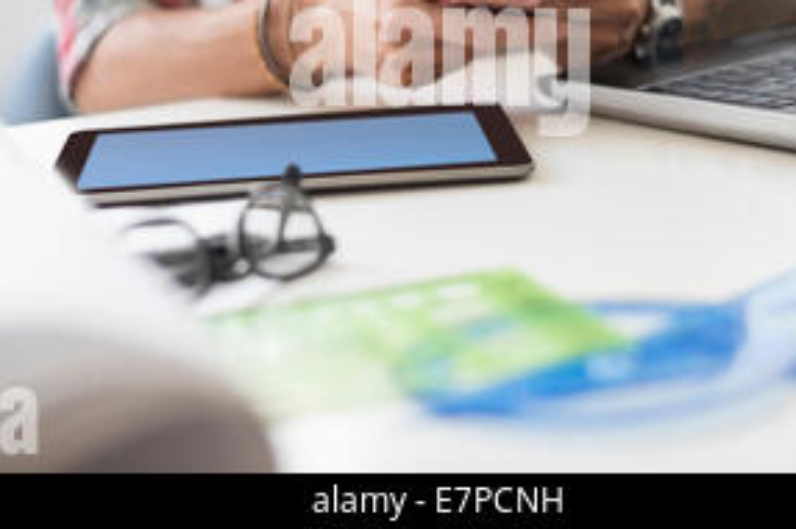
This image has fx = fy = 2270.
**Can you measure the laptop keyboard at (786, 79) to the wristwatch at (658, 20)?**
Approximately 13.4 centimeters.

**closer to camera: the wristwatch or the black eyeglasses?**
The black eyeglasses.

